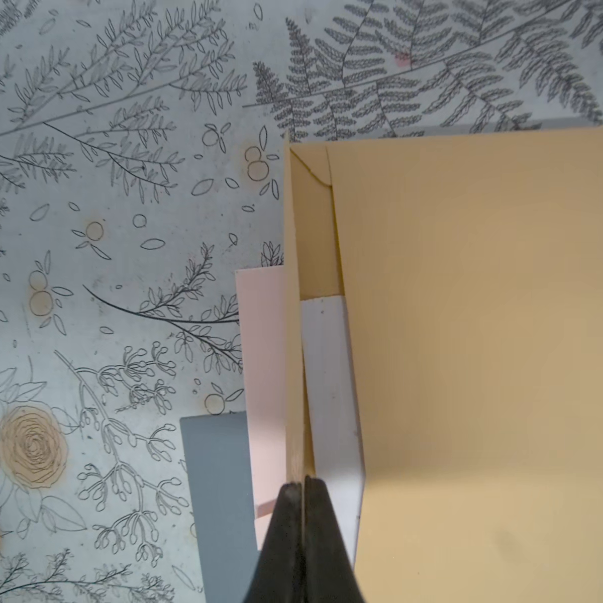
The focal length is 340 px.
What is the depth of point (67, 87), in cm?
15.0
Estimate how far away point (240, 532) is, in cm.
14.7
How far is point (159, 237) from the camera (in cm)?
14.7
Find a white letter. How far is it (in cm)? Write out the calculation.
Pixel: (331, 387)
Edge pixels: (311, 434), (359, 429)
Size in pixels = √((359 − 311)² + (434 − 429)²) = 48 px
Actual size ≈ 1.8 cm
Depth = focal length × actual size / size in pixels = 340 × 1.8 / 48 = 12.8 cm
